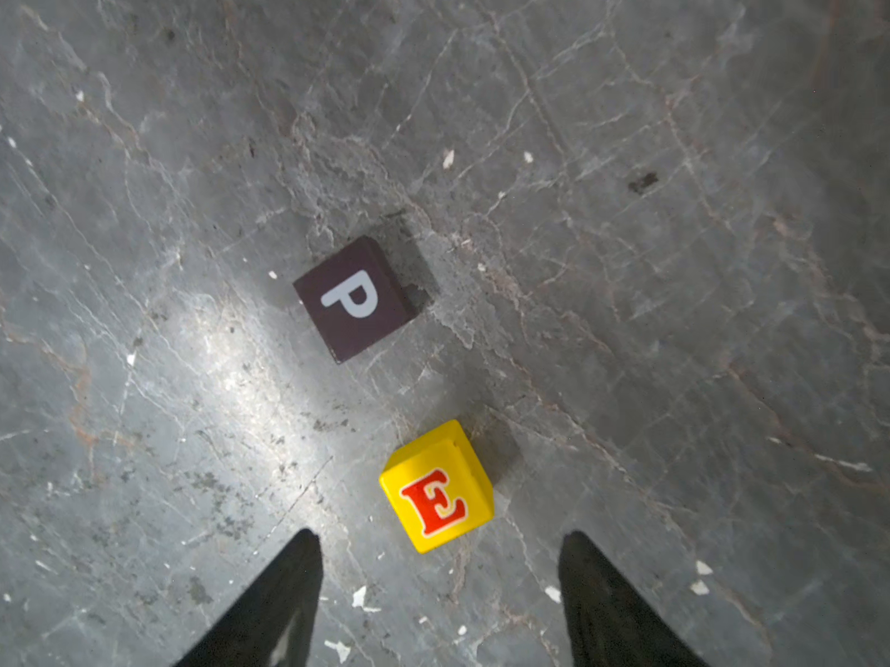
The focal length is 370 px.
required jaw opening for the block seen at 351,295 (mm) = 30
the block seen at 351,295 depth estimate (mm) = 121
